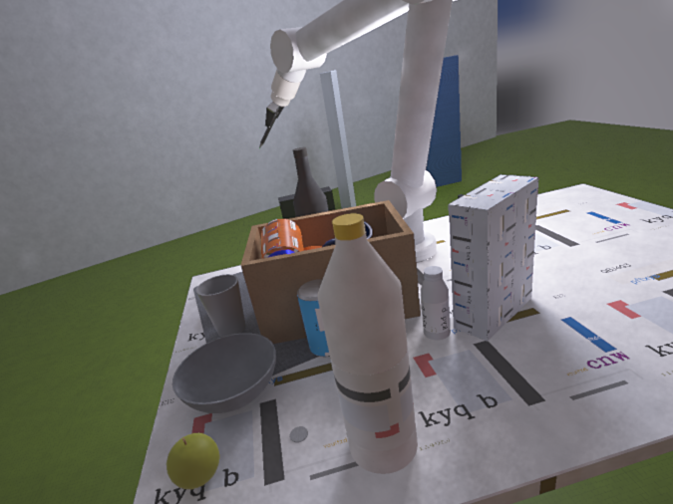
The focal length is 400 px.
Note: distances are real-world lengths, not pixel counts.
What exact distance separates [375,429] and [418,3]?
679 millimetres

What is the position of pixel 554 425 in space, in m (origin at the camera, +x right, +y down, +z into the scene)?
(0.272, 0.218, 0.497)

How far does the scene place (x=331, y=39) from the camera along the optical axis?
35.36 inches

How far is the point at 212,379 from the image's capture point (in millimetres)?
661

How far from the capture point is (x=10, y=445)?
5.438 feet

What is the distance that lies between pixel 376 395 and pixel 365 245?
0.538 feet

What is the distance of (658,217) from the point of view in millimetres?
961

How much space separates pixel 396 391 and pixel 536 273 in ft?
1.759

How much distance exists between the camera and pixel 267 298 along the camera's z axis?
70.2 centimetres

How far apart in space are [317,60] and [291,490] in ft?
3.178

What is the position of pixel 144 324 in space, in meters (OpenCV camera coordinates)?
(-1.188, 0.449, 2.418)

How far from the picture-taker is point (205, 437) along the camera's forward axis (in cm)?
49.9

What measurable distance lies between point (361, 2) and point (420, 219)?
1.519ft

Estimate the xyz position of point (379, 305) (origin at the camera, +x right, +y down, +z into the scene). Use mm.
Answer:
(41, 52, 379)

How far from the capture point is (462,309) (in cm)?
67.0

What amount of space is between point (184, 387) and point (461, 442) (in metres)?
0.414

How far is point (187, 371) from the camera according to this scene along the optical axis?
643mm

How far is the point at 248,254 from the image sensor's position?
71.2 centimetres
